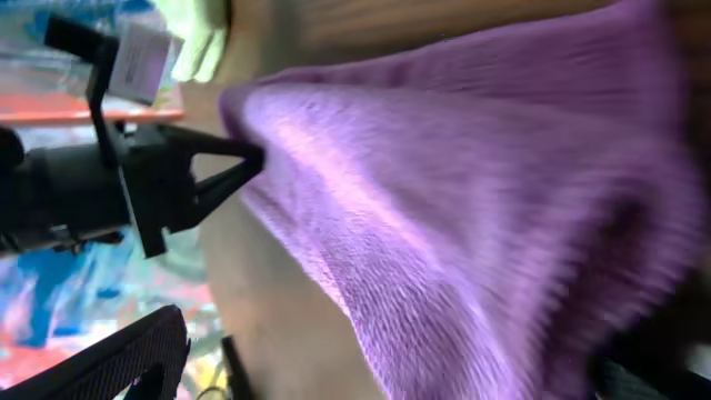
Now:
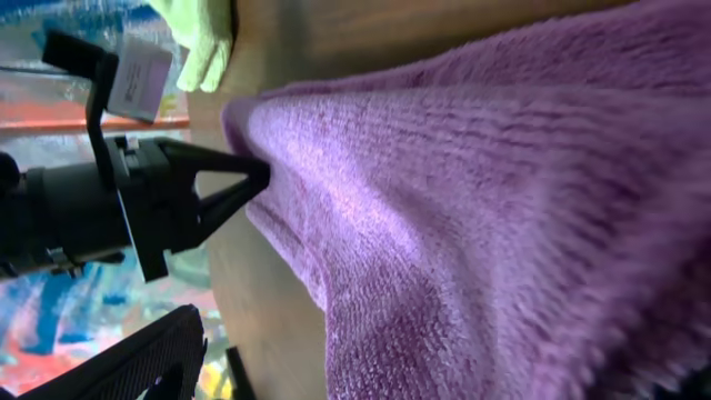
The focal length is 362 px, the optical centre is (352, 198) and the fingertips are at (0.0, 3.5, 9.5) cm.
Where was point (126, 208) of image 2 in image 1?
[127, 184]
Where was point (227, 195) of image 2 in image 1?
[223, 177]
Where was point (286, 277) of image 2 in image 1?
[280, 258]
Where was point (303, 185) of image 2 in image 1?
[297, 167]
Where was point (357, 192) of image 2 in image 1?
[343, 176]
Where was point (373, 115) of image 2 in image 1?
[357, 109]
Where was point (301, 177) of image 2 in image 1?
[295, 159]
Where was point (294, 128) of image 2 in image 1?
[288, 114]
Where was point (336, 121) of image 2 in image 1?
[324, 111]
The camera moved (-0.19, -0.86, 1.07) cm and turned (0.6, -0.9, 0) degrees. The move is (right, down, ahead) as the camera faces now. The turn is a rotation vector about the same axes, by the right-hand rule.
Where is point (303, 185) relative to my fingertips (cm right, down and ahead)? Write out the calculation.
In image 1: (297, 167)
Lens distortion: small
With the camera's turn undone = (297, 167) rotated by (-0.6, 0.9, 0) degrees = (303, 171)
Parallax in y = 171 − 185 = -14 px
Pixels from centre = 171 − 198 = -27 px
Depth = (focal length × move down − pixels from centre × move ahead) / parallax = (362 × (-0.86) − (-27) × 1.07) / (-14) = (-311.32 − (-28.89)) / (-14) = -282.43 / (-14) = 20.2 cm
Right of the camera = (x − centre x) × depth / focal length = (303 − 352) × 20.2 / 362 = -2.7 cm
Down from the camera = (y − centre y) × depth / focal length = (185 − 198) × 20.2 / 362 = -0.7 cm
Offset = (right, down, depth) − fingertips = (-2.7, -0.7, 20.2) − (0.0, 3.5, 9.5) = (-2.7, -4.2, 10.7) cm
If I closed now, would that point be between the fingertips? no
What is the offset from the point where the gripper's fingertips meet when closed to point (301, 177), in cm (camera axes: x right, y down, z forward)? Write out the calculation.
In image 1: (295, 159)
Lens distortion: small
With the camera's turn undone = (295, 159) rotated by (-0.6, 0.9, 0) degrees = (301, 163)
Parallax in y = 163 − 177 = -14 px
Pixels from centre = 163 − 198 = -35 px
Depth = (focal length × move down − pixels from centre × move ahead) / parallax = (362 × (-0.86) − (-35) × 1.07) / (-14) = (-311.32 − (-37.45)) / (-14) = -273.87 / (-14) = 19.6 cm
Right of the camera = (x − centre x) × depth / focal length = (301 − 352) × 19.6 / 362 = -2.8 cm
Down from the camera = (y − centre y) × depth / focal length = (177 − 198) × 19.6 / 362 = -1.1 cm
Offset = (right, down, depth) − fingertips = (-2.8, -1.1, 19.6) − (0.0, 3.5, 9.5) = (-2.8, -4.6, 10.1) cm
If I closed now, would that point be between the fingertips? no
